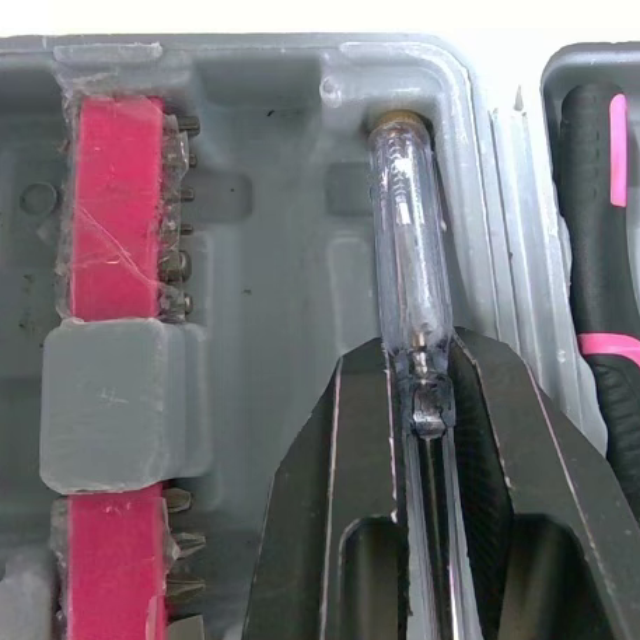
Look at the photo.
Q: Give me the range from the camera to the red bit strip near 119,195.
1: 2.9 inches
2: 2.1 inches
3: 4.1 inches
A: 3
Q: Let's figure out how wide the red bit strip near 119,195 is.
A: 0.6 inches
